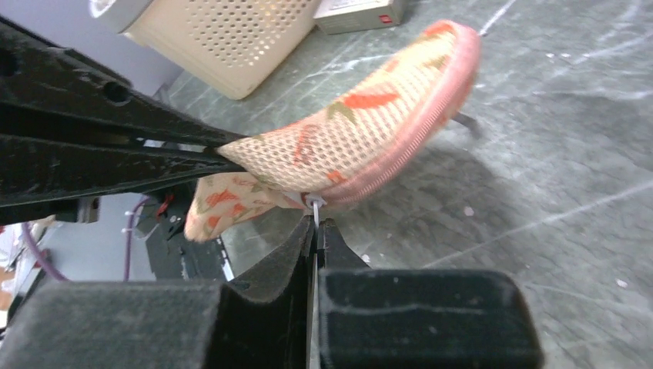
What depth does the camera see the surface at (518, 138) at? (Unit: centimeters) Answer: The camera is 25.8 centimetres from the surface at (518, 138).
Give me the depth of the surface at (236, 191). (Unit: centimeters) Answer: Roughly 19.6 centimetres from the viewpoint.
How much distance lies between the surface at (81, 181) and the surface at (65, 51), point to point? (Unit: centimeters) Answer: I'd say 4.4 centimetres.
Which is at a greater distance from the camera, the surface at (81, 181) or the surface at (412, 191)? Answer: The surface at (412, 191) is further.
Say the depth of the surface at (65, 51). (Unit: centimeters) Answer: Approximately 11.2 centimetres.
